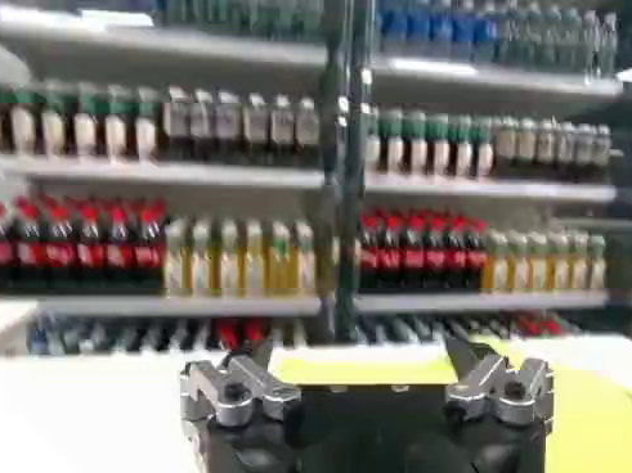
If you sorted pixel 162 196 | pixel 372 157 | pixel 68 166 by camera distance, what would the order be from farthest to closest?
pixel 162 196, pixel 372 157, pixel 68 166

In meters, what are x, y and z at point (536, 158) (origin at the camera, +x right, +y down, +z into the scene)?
(0.703, -0.248, 1.321)

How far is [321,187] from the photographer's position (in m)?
1.228

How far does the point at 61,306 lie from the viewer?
1.083m

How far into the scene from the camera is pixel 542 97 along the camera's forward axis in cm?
141.0

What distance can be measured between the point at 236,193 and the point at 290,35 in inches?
20.89

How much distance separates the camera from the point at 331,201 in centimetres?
114.6

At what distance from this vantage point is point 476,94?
1.418 m

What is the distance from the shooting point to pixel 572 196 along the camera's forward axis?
133.7 centimetres

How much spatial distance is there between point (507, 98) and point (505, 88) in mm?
109

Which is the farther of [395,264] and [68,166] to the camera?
[395,264]

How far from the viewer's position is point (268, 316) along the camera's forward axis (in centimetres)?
136.5

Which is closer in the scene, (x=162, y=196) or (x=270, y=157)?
(x=270, y=157)

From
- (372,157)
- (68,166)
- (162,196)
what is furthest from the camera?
(162,196)

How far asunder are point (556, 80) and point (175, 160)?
3.932ft

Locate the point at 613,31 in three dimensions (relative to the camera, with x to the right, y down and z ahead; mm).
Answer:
(972, -671, 1340)

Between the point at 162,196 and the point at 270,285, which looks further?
the point at 162,196

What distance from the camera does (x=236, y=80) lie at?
4.479ft

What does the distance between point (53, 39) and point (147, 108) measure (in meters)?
0.293

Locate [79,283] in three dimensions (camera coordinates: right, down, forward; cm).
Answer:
(-62.0, 12.3, 113.6)

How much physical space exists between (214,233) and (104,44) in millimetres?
568

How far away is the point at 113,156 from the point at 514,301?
122.9 cm

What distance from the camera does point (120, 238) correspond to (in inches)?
44.50
